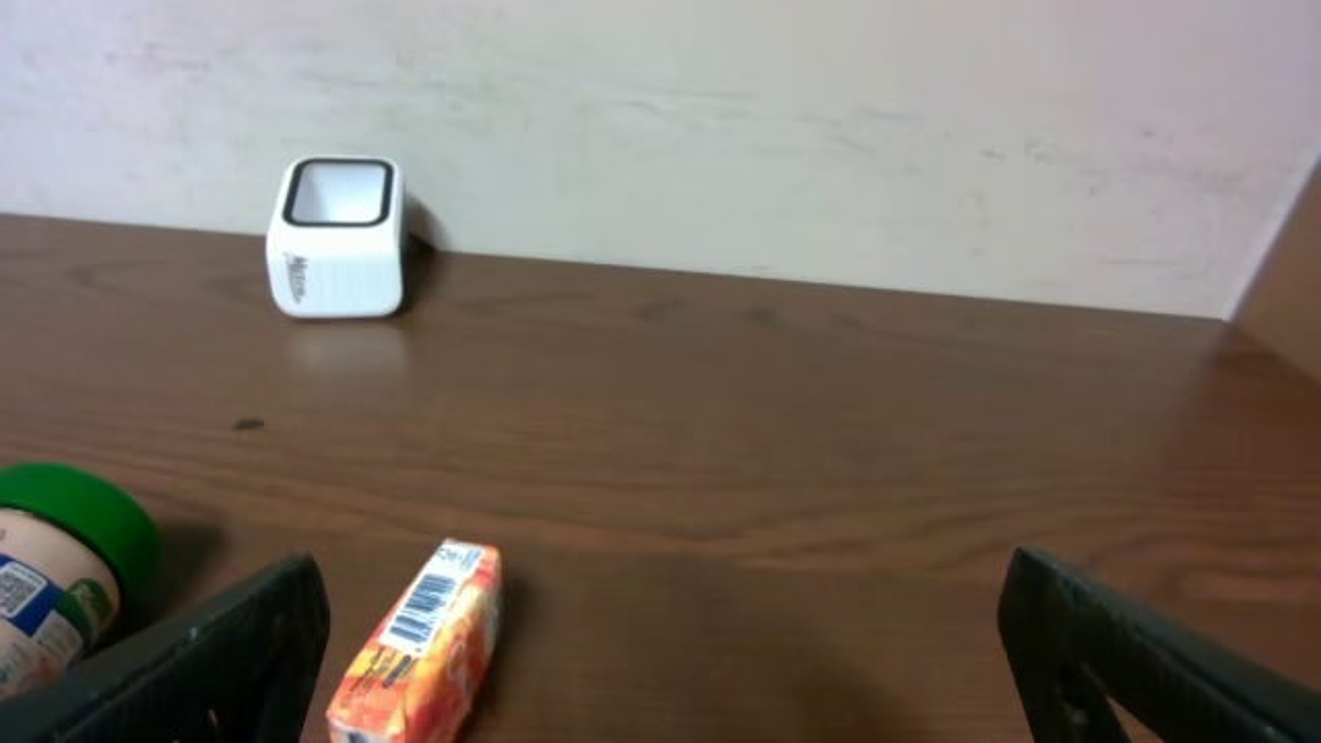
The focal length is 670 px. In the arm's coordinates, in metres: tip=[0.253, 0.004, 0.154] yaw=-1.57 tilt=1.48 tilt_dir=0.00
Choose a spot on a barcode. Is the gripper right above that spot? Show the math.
Barcode: at (420, 616)
Where the gripper would land: below the image
Gap right in the image ≈ -0.070 m
Gap up in the image ≈ 0.081 m
Image right, in the arm's axes = (cos(yaw), sin(yaw)) = (cos(-1.57), sin(-1.57)) = (0.001, -1.000)
Image up, in the arm's axes = (-sin(yaw), cos(yaw)) = (1.000, 0.001)
Move = gap right × image right + gap up × image up = -0.070 × (0.001, -1.000) + 0.081 × (1.000, 0.001) = (0.081, 0.070) m
New position = tip + move = (0.253, 0.004) + (0.081, 0.070) = (0.334, 0.074) m
Length of the move = √(0.081² + 0.070²) = 0.107 m
Lined up (within 0.02 m)? 0.107 ≥ 0.02, so no
